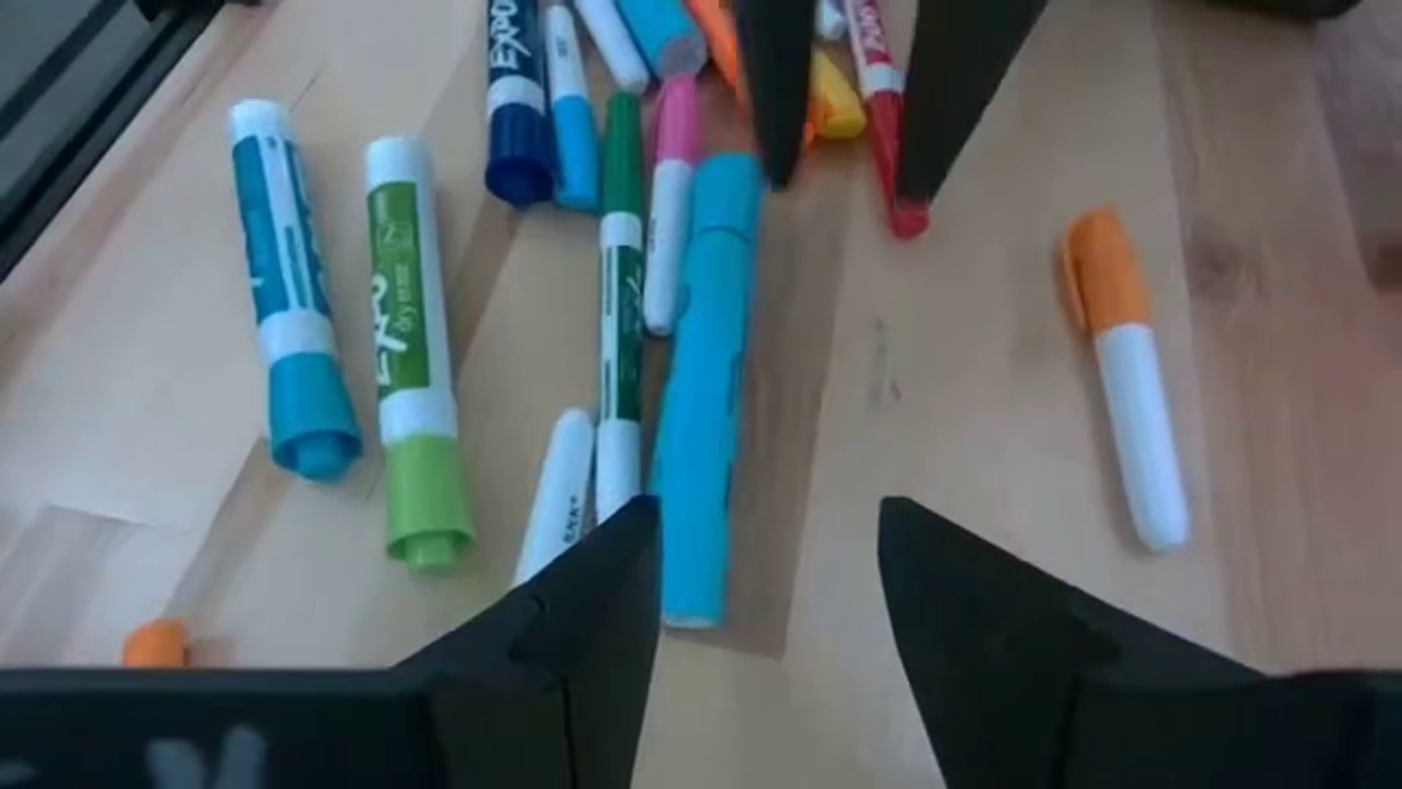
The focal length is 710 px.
Need depth of the orange marker at <1107, 294> from the camera.
[A] 0.257 meters
[B] 0.168 meters
[C] 0.110 meters
[D] 0.072 meters
B
Next: overall length of the green cap at <430, 535>.
[A] 0.273 meters
[B] 0.060 meters
[C] 0.128 meters
[D] 0.028 meters
D
how wide would u say the green cap at <430, 535> is
[A] 0.016 meters
[B] 0.050 meters
[C] 0.028 meters
A
Tell me the distance from the viewpoint to the green cap at <430, 535>.
[A] 0.101 meters
[B] 0.145 meters
B
